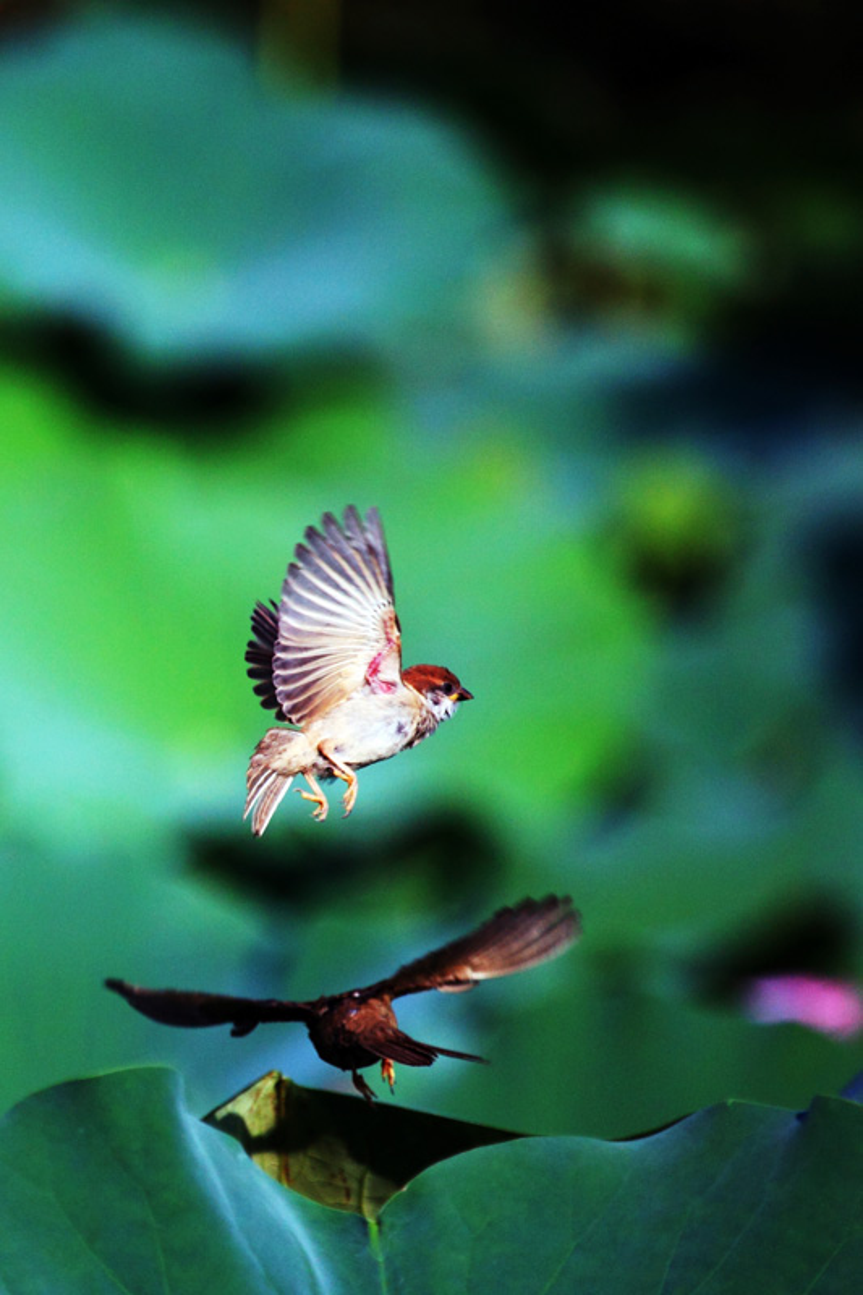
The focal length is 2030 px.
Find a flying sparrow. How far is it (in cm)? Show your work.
Pixel: (371, 1006)
Edge pixels: (144, 1015), (575, 938)
Apparent span = √((575 − 144)² + (1015 − 938)²) = 438 px
Physical span ≈ 19.0 cm
Depth = focal length × physical span ÷ apparent span = 2030 × 19.0 ÷ 438 = 88.1 cm
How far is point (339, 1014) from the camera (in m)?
0.869
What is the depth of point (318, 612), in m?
0.792
